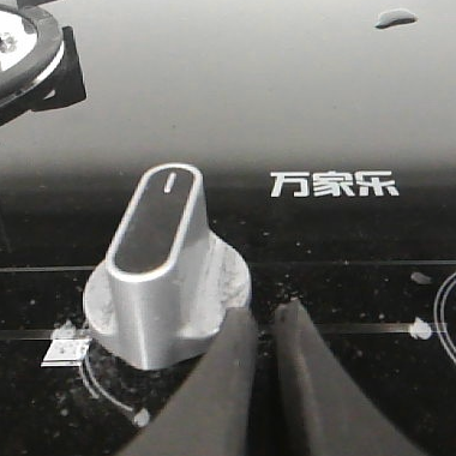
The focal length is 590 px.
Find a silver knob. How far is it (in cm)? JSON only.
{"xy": [165, 265], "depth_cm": 12.8}
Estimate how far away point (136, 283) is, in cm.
12.5
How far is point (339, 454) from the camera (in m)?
0.068
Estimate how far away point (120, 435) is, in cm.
14.1
